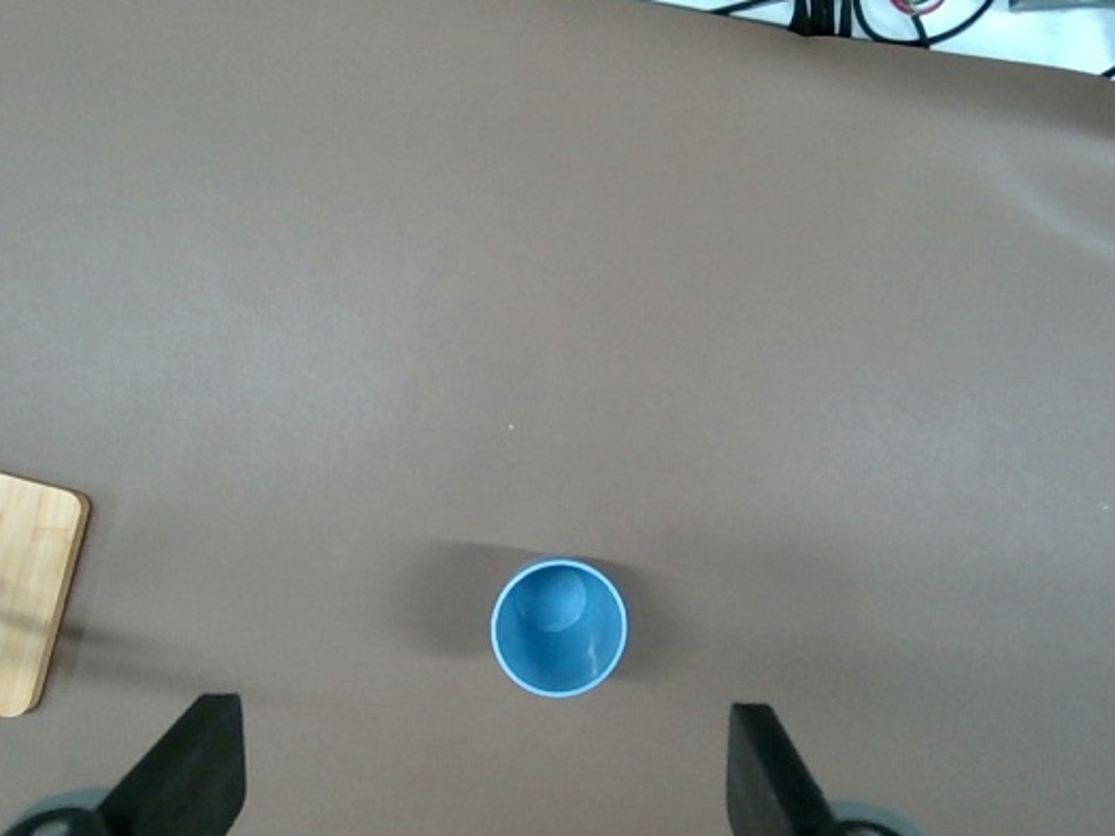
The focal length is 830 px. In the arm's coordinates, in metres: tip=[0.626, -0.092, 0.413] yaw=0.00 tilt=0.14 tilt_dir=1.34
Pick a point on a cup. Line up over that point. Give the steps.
Cup: at (562, 632)
Spot straight below the gripper: (507, 556)
Offset right in the image ≈ 0.037 m
Offset up in the image ≈ -0.053 m
Image right, in the arm's axes = (cos(yaw), sin(yaw)) = (cos(0.00), sin(0.00)) = (1.000, 0.000)
Image up, in the arm's axes = (-sin(yaw), cos(yaw)) = (0.000, 1.000)
Move = offset right · image right + offset up · image up = 0.037 · (1.000, 0.000) + (-0.053) · (0.000, 1.000) = (0.037, -0.053) m
Target = tip + move = (0.626, -0.092) + (0.037, -0.053) = (0.663, -0.145) m
Length of the move = √(0.037² + (-0.053)²) = 0.065 m
Already lined up (within 0.02 m)? 0.065 ≥ 0.02, so no
